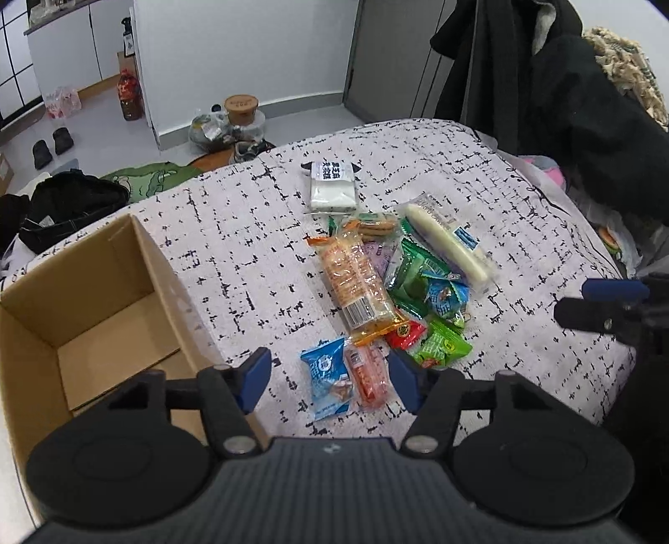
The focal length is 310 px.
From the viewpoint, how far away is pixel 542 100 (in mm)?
355

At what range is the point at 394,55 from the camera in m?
1.016

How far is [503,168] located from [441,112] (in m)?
0.348

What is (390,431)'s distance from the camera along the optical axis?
222 mm

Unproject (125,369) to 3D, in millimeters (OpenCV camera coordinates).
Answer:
(-181, 79, 223)

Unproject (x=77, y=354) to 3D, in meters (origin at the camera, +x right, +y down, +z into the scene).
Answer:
(-0.243, 0.072, 0.219)

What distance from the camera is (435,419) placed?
0.223ft

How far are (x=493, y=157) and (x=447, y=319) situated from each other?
0.315m

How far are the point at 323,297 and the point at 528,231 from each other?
0.299 metres

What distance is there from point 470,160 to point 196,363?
457 mm

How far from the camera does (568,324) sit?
137 mm

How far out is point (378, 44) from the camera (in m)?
1.054

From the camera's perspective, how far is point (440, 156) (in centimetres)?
42.2

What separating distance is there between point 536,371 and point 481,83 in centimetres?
49.4

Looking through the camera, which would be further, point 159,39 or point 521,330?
point 159,39

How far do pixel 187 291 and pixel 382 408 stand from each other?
0.688 ft

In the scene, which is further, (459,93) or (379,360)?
(459,93)

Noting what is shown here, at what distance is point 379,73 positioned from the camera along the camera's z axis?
44.85 inches

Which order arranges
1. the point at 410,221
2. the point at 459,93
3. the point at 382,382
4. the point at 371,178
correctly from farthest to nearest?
the point at 459,93 → the point at 371,178 → the point at 410,221 → the point at 382,382

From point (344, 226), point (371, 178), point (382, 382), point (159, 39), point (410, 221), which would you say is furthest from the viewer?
point (159, 39)

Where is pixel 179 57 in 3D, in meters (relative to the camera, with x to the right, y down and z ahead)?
(-0.583, -0.855, 0.861)

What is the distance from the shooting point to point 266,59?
106.3cm
